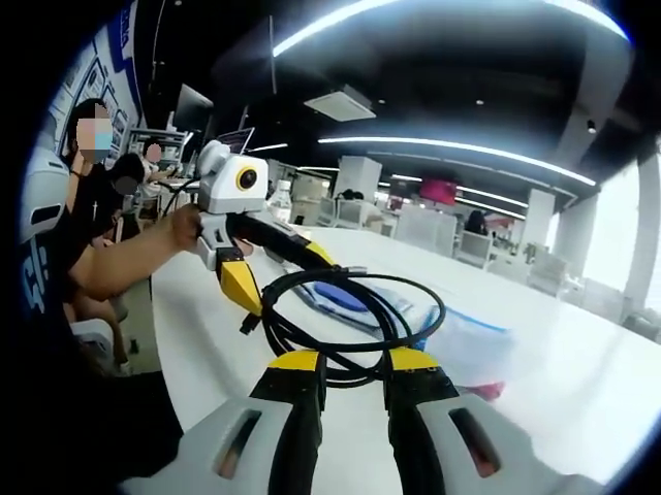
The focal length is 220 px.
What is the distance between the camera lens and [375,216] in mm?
3592

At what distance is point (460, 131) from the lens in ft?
10.197

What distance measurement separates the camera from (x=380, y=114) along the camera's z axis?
3.454 metres

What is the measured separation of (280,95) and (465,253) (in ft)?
13.562

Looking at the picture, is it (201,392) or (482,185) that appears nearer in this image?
(201,392)

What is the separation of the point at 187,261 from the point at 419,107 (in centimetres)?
369.4

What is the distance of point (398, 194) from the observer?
3.876 metres

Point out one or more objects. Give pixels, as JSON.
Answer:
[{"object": "seated person", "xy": [82, 206]}, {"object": "cable", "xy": [351, 319]}, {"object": "clear bag", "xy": [465, 335]}]

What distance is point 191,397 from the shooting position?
0.109m

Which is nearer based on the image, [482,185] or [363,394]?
[363,394]

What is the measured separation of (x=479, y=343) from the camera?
201 mm

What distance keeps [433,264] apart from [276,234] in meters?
0.734

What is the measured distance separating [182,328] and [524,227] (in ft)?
20.070

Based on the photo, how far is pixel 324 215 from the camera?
12.138 feet

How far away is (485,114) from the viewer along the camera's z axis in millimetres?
2317

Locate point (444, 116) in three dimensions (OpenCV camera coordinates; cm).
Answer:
(152.7, -219.7, 283.0)

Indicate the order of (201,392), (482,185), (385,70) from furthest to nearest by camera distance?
(482,185), (385,70), (201,392)

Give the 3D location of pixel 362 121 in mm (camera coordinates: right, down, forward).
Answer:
(229, -2622, 3865)
